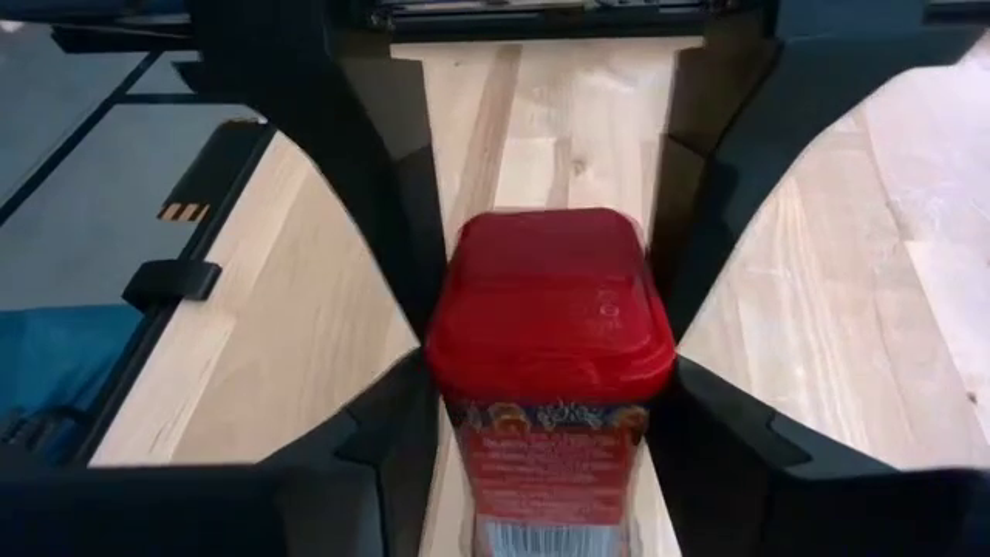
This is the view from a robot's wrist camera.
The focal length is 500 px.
Distance, please: fingertips to the red boxy tin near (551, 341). Around 0.021 metres.
